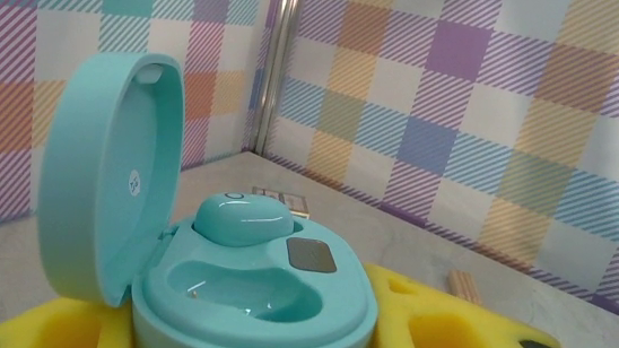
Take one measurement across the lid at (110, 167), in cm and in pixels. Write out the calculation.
Real size ≈ 3.5 cm
Opposite edges: (88, 299), (130, 53)
Size in the image = √((130 - 88)² + (299 - 53)²) = 250 px
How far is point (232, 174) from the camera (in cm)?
81.1
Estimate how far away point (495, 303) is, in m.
0.576
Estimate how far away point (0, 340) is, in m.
0.061
